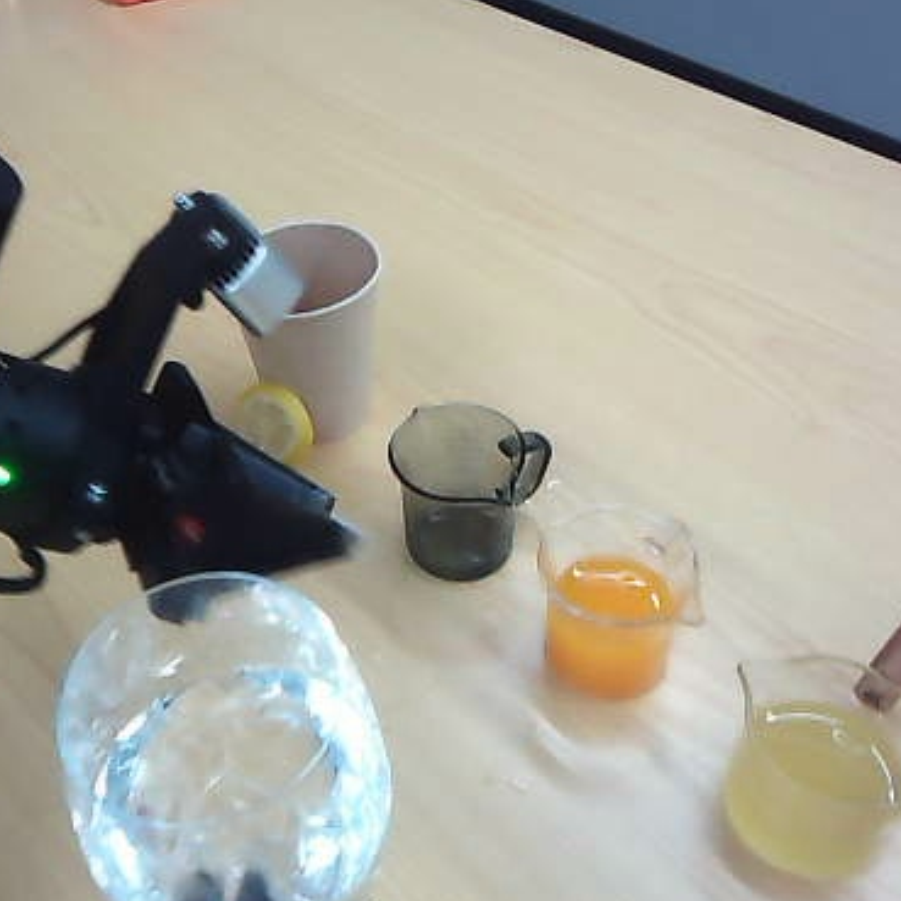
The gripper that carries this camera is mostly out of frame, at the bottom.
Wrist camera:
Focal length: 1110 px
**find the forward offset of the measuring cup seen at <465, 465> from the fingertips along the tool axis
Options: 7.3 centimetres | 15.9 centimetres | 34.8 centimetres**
34.8 centimetres

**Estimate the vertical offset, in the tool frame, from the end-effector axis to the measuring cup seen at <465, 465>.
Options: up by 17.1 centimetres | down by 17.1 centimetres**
down by 17.1 centimetres

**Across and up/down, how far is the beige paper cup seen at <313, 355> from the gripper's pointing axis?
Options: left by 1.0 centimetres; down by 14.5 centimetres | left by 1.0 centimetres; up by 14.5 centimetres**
left by 1.0 centimetres; down by 14.5 centimetres

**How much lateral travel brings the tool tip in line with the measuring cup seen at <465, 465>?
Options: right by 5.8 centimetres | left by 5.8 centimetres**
right by 5.8 centimetres

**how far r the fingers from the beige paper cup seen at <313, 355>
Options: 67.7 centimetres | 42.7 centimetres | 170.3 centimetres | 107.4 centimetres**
42.7 centimetres

